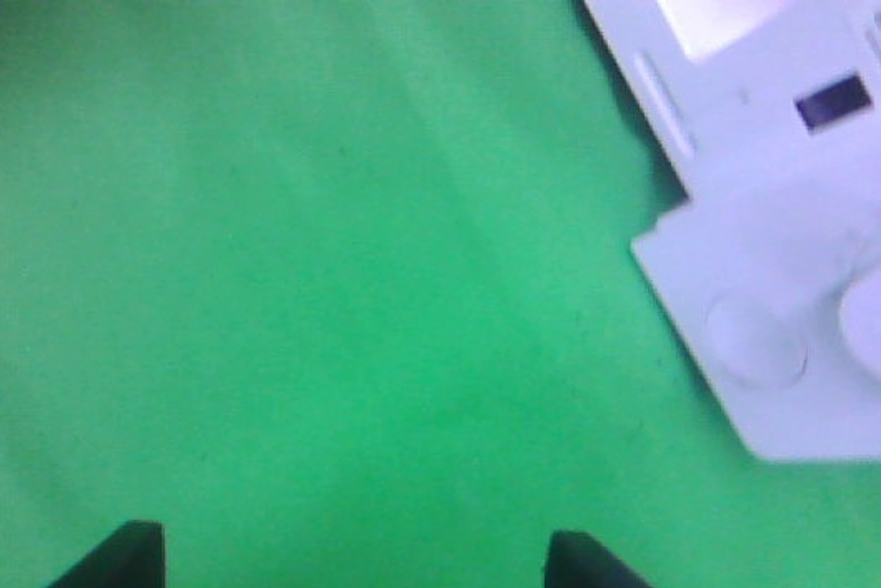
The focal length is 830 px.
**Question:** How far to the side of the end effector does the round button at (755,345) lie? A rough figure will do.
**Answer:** 12 centimeters right

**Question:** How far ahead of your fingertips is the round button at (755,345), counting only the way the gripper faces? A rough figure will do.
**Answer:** approx. 14 centimeters

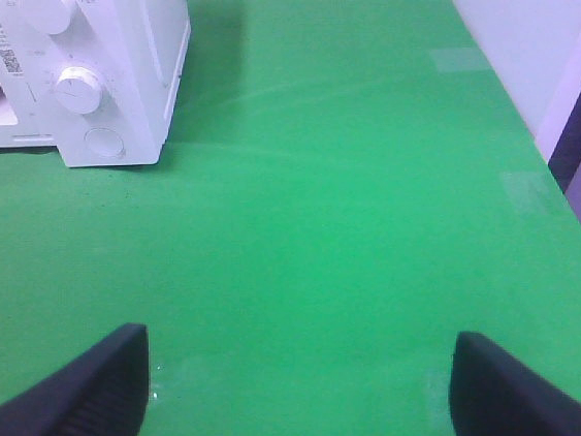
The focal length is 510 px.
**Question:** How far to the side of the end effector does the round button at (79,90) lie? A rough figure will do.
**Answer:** 18 centimeters left

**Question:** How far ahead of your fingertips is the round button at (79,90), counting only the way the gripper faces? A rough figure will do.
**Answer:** approx. 35 centimeters

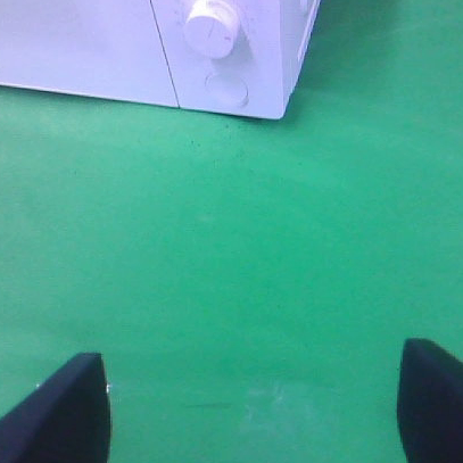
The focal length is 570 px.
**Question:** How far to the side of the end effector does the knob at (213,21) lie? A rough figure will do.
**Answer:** 1 centimeter left

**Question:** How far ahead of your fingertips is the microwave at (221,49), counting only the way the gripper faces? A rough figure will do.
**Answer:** approx. 31 centimeters

